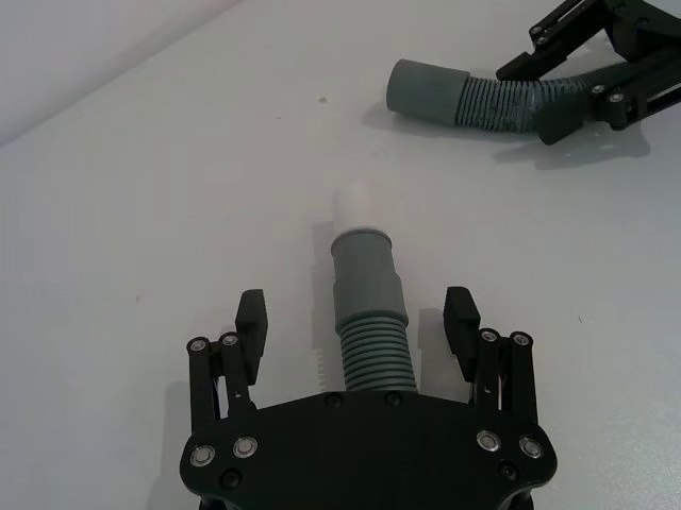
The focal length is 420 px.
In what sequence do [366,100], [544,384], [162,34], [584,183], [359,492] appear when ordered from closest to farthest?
[359,492], [544,384], [584,183], [366,100], [162,34]

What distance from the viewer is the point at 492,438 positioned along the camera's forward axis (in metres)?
0.109

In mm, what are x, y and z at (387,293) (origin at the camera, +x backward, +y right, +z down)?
(-165, 19, 15)

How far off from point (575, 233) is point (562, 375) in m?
0.072

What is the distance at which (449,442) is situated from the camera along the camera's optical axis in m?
0.109

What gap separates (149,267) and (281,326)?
0.091 meters

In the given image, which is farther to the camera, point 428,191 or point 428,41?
point 428,41

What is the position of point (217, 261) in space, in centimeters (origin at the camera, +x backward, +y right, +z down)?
(-23.0, -6.7, 0.3)

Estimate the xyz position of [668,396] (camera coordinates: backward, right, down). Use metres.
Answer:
(-0.151, 0.120, 0.051)

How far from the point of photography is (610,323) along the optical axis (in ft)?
0.561

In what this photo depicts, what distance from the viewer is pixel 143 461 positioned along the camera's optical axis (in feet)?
0.586

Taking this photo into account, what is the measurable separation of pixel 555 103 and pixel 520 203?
55mm

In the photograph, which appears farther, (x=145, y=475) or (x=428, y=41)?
(x=428, y=41)

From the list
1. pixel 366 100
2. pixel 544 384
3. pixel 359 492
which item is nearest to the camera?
pixel 359 492

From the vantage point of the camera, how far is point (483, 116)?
23.1 centimetres

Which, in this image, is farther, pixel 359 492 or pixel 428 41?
pixel 428 41

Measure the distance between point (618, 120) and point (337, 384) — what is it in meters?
0.180

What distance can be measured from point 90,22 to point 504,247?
14.16 inches

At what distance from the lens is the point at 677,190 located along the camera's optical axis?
20.6 cm

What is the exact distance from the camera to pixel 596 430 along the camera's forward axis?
5.77 inches

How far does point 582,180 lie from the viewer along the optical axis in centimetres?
21.3

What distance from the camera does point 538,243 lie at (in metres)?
0.197

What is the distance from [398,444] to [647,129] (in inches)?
9.12
